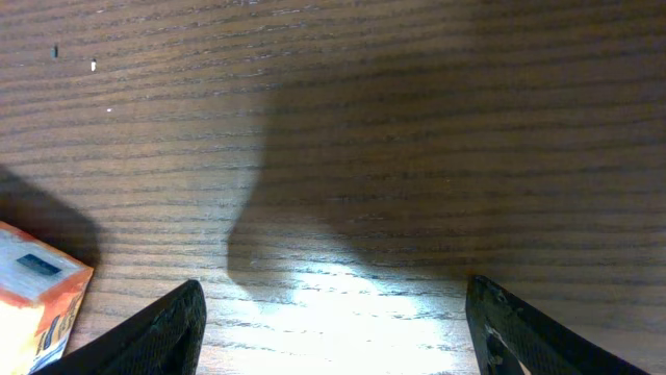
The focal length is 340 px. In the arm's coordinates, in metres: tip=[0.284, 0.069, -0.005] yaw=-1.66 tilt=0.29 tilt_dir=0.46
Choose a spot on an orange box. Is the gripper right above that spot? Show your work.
Orange box: at (45, 277)
Spot straight below the gripper: (333, 294)
Error right in the picture ≈ -0.087 m
Error up in the picture ≈ 0.005 m
Picture right, in the arm's axes = (cos(yaw), sin(yaw)) = (cos(-1.66), sin(-1.66)) = (-0.089, -0.996)
Picture up, in the arm's axes = (-sin(yaw), cos(yaw)) = (0.996, -0.089)
Move = error right × picture right + error up × picture up = -0.087 × (-0.089, -0.996) + 0.005 × (0.996, -0.089) = (0.013, 0.086) m
Goal = tip + move = (0.284, 0.069) + (0.013, 0.086) = (0.297, 0.155) m
Distance to move = √(0.013² + 0.086²) = 0.087 m
Lined up (within 0.02 m)? 0.087 ≥ 0.02, so no
